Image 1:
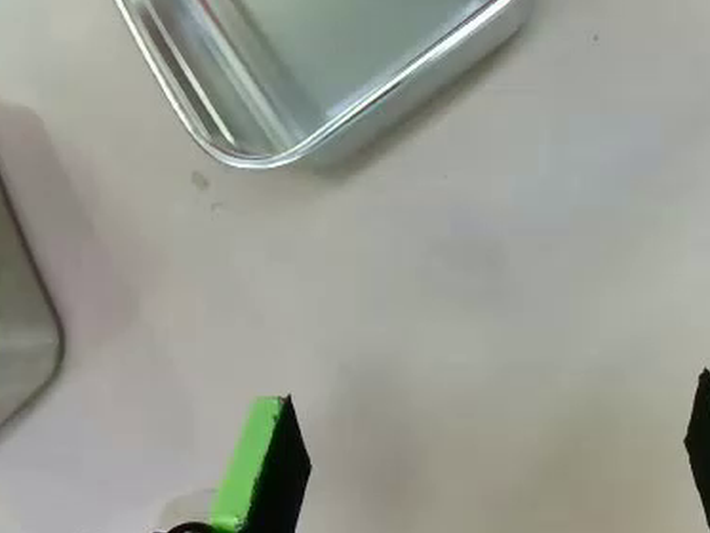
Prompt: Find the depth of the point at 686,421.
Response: 214 mm

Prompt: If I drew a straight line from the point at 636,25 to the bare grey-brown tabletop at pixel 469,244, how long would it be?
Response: 99 mm

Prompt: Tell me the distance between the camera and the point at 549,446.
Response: 228 mm

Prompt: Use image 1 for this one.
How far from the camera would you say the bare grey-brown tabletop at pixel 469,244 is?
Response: 236 mm

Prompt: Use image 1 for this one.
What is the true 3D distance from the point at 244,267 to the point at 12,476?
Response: 168 mm

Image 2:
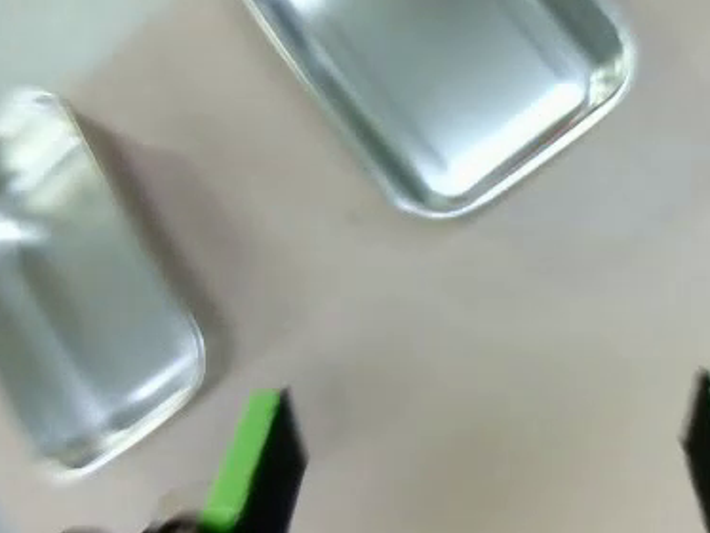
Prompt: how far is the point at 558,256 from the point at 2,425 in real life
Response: 362 mm

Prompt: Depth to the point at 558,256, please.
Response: 329 mm

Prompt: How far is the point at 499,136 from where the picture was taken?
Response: 335 mm

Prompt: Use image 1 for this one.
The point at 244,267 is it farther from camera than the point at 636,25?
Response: Yes

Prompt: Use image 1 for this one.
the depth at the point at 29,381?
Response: 273 mm

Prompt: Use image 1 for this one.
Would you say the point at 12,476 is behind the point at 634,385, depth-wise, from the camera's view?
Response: Yes

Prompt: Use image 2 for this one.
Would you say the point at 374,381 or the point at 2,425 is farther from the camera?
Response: The point at 2,425

